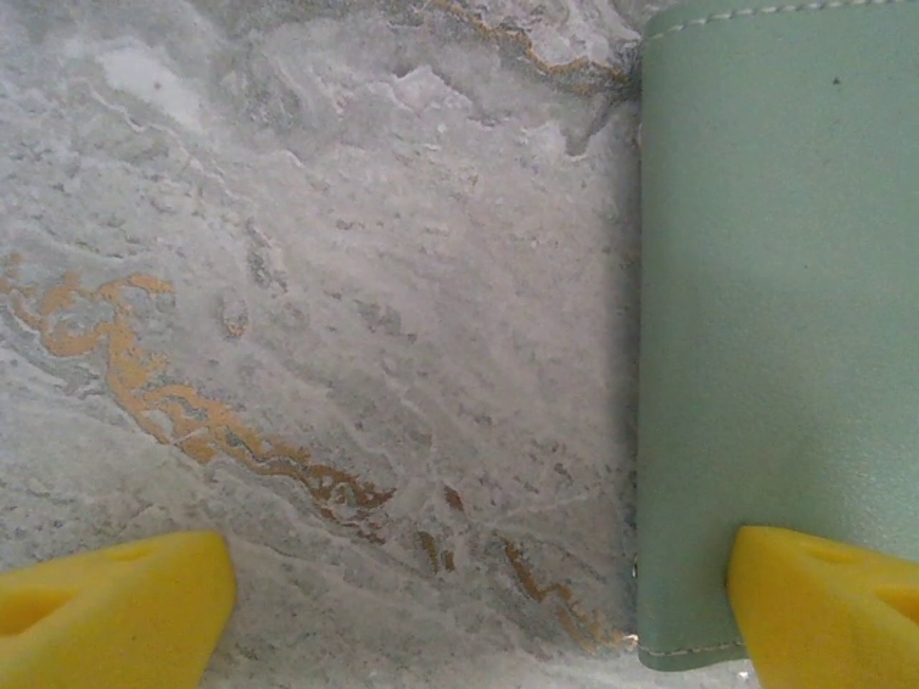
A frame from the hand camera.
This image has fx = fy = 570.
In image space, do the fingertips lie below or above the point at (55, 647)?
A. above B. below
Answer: A.
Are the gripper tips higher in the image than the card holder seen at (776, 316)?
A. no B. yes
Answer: A.
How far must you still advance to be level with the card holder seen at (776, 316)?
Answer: 0.3 in
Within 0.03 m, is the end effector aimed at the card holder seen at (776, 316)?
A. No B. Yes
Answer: A.
